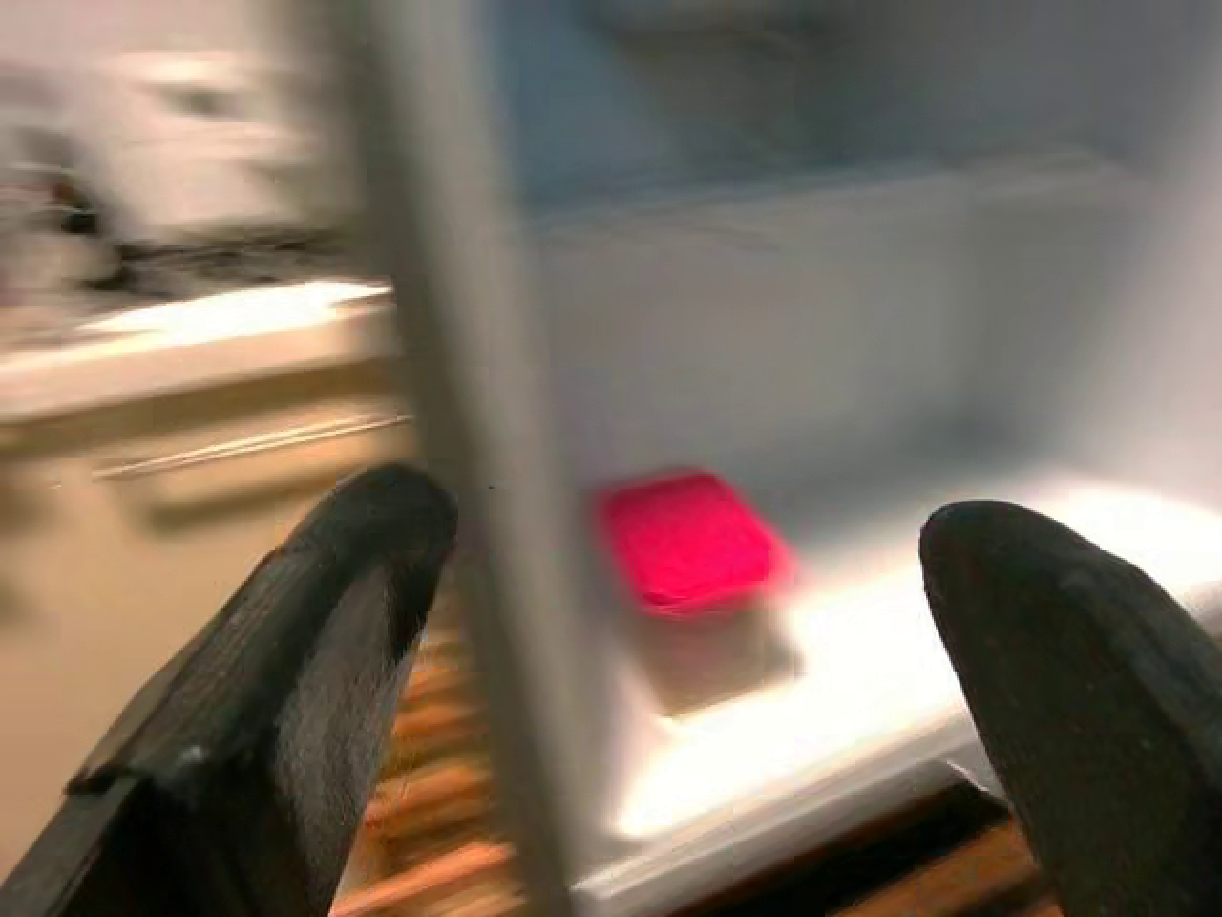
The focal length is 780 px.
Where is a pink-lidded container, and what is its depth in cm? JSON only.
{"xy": [701, 564], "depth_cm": 30.2}
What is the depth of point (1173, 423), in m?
0.391
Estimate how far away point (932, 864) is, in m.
0.297
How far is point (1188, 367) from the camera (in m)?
0.378
